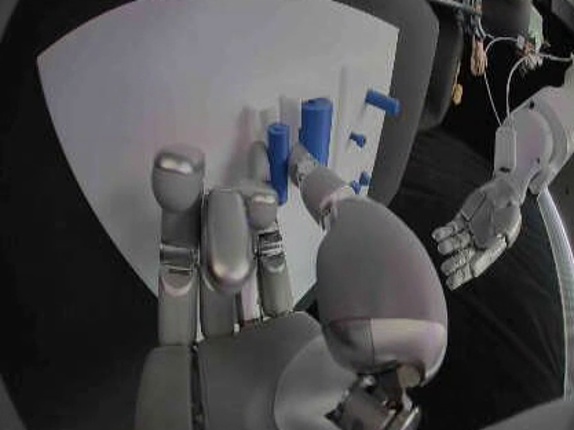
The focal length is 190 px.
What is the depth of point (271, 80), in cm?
12.4
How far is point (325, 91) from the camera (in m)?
0.165
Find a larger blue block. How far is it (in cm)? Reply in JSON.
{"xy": [315, 128], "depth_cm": 13.4}
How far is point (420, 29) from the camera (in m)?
0.284
